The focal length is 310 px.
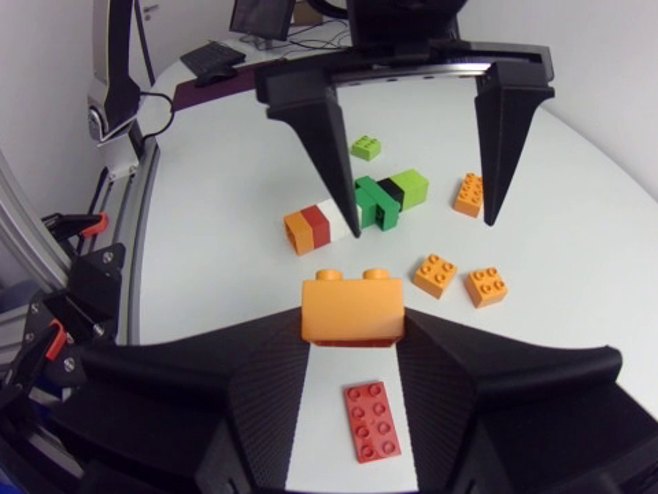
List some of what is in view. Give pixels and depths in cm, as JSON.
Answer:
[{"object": "orange brick", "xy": [352, 308], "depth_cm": 10.0}]

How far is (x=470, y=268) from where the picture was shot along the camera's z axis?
0.304m

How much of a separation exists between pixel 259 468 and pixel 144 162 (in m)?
0.483

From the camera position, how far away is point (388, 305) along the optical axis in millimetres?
99

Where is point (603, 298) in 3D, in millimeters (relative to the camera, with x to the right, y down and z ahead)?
(317, 66, 256)

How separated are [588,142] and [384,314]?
0.736 m

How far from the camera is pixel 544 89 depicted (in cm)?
11.0

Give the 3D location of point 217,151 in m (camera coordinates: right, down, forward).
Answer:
(-0.188, -0.155, 0.478)

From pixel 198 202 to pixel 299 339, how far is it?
353 mm

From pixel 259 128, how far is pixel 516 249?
1.492 ft

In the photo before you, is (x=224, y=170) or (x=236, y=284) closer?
(x=236, y=284)

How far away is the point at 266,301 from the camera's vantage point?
293mm

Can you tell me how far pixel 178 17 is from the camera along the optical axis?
1.845m

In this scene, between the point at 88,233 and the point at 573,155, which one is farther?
the point at 573,155

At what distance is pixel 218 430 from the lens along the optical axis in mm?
38

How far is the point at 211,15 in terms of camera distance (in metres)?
1.957

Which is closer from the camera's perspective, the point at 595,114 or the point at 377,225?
the point at 377,225

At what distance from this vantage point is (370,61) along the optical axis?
128 millimetres
